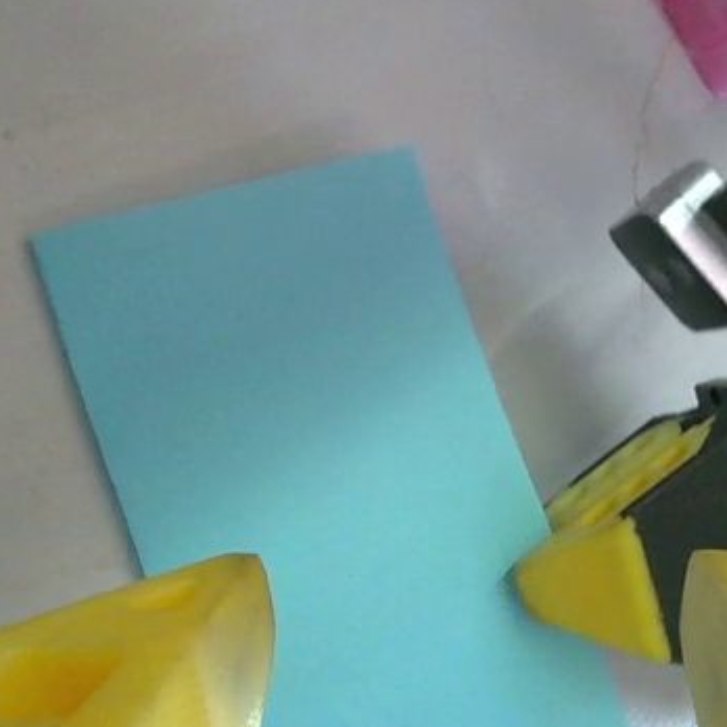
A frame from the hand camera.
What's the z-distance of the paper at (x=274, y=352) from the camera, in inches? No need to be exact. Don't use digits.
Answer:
eight inches
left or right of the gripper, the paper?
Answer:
left
